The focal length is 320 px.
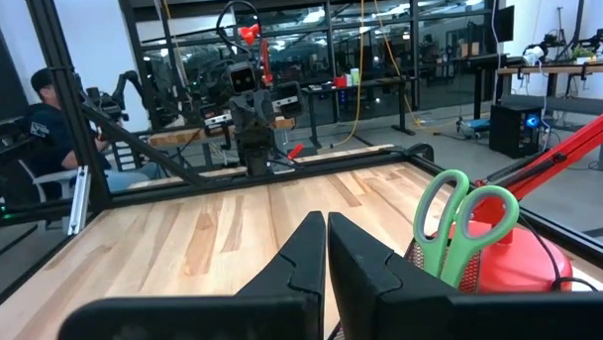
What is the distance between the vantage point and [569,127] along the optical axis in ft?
10.231

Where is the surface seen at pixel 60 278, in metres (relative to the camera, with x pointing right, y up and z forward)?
(-0.354, -0.159, 0.469)

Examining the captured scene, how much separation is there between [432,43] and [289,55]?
2.033 m

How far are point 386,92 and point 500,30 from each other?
1.679m

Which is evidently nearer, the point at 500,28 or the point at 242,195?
the point at 242,195

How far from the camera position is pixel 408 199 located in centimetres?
59.1

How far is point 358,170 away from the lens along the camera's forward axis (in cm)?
78.8

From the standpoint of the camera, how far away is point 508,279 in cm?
32.2

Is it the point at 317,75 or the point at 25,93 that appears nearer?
the point at 25,93

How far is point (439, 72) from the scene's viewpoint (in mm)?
4640

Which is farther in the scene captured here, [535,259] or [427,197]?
[535,259]

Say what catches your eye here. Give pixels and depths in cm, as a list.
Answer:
- scissors (467, 199): 26.3 cm

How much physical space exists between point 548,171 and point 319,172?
1.617 feet

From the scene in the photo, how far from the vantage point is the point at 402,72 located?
4587 mm

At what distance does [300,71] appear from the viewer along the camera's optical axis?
4387mm

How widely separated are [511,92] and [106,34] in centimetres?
431.5

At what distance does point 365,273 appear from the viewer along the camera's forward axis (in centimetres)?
6.7

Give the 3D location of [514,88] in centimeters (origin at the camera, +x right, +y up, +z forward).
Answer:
(223.6, 85.2, 335.3)
